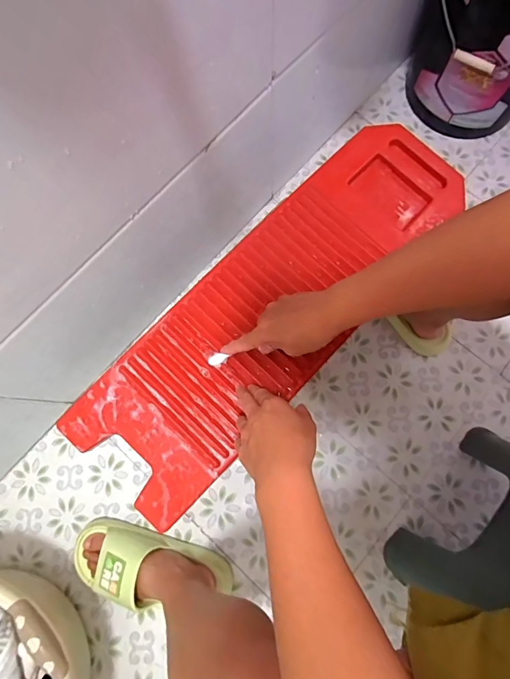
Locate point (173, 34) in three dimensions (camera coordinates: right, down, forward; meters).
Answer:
(-0.078, -0.293, 0.348)

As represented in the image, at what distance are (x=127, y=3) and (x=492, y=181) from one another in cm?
85.2

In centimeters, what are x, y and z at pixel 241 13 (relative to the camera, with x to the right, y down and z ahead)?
(-1.5, -38.9, 42.9)

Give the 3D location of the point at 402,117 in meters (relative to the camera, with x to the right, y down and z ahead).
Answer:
(0.364, -0.546, 0.888)

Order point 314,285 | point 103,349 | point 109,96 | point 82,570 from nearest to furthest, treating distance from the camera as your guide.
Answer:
point 109,96 < point 314,285 < point 82,570 < point 103,349

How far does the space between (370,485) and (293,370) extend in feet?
1.195

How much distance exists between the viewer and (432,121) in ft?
2.844

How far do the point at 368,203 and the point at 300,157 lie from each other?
389mm

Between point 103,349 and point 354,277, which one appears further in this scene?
point 103,349

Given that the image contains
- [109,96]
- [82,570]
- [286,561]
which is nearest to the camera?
[286,561]

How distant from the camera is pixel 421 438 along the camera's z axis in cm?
72.4

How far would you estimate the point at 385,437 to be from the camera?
72.6 centimetres

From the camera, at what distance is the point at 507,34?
60.7cm

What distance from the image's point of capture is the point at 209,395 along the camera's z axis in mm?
483

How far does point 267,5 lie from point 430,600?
72.3 centimetres

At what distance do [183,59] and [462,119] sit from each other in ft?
2.336

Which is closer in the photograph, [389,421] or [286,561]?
[286,561]

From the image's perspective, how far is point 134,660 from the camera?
67.4cm

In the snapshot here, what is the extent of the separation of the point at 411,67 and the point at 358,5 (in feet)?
0.761

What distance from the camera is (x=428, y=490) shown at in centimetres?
70.4

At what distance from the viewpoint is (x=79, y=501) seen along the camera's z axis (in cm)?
72.2

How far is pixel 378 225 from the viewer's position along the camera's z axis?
1.724ft

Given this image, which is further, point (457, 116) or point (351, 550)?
point (457, 116)
